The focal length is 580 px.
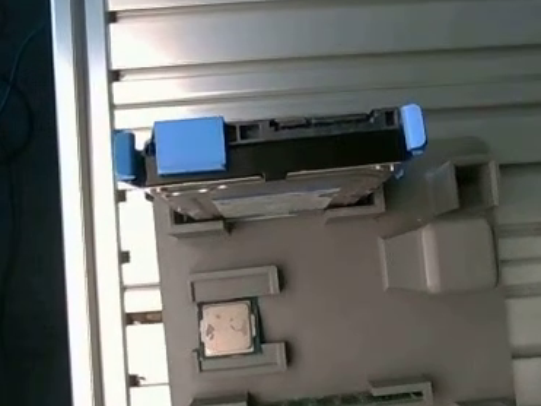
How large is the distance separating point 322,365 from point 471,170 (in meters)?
0.151

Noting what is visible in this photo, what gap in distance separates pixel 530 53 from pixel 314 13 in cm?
14.6

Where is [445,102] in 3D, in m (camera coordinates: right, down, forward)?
(0.116, -0.066, 0.381)

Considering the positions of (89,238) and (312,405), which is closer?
(312,405)

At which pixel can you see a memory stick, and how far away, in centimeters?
(309, 400), 35.2 centimeters

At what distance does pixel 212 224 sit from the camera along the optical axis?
33.2 centimetres

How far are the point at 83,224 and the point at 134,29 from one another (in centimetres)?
13.2

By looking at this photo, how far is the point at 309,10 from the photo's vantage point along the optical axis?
0.389 m

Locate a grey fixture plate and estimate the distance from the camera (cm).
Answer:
[320, 364], 35.8 cm

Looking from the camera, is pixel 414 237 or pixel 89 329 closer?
pixel 414 237

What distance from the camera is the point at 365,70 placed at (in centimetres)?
38.4

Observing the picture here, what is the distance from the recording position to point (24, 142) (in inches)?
47.38

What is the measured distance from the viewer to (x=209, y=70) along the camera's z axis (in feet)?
1.270

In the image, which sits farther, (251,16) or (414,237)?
(251,16)

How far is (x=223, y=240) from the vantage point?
0.366 metres

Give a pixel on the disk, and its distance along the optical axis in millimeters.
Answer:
[260, 151], 223 millimeters

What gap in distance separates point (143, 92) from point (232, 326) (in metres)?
0.163

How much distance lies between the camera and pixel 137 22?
391 millimetres

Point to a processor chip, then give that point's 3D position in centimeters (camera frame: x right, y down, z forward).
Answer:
(229, 329), at (-2.5, 7.8, 35.2)

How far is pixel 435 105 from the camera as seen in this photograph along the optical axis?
0.381m

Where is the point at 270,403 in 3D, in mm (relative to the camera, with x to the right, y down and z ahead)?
(0, 126, 355)
